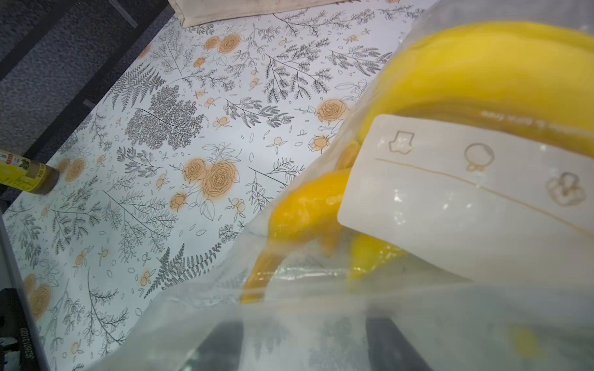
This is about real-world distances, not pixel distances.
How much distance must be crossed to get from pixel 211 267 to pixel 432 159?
0.665 feet

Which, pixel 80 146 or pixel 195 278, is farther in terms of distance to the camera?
pixel 80 146

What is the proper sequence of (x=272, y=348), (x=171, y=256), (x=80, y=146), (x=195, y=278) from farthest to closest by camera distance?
(x=80, y=146)
(x=171, y=256)
(x=195, y=278)
(x=272, y=348)

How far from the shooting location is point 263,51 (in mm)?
316

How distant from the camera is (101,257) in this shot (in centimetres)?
26.3

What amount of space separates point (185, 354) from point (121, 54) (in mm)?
540

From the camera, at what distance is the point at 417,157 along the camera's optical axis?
0.107 m

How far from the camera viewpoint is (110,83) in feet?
1.509

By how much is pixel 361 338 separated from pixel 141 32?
0.625 m

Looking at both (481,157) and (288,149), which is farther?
(288,149)

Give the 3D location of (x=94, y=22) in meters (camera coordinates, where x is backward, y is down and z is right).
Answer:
(-0.413, -0.278, -0.370)

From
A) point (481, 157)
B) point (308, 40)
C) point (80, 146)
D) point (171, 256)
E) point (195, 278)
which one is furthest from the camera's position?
point (80, 146)

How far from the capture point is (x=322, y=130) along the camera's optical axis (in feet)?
0.763

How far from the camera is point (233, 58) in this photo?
332mm

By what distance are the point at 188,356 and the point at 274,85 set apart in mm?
275

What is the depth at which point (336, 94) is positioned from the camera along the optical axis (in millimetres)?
245

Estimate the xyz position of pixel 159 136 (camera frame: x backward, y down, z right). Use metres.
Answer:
(-0.318, -0.065, -0.197)

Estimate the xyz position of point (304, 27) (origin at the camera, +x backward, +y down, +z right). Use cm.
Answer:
(-30.6, -20.2, 1.1)

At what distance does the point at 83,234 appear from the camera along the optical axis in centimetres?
29.0

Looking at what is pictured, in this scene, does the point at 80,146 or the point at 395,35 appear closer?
the point at 395,35

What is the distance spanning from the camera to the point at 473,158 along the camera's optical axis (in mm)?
96

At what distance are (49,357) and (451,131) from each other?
406 millimetres

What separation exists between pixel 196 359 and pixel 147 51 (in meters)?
0.530
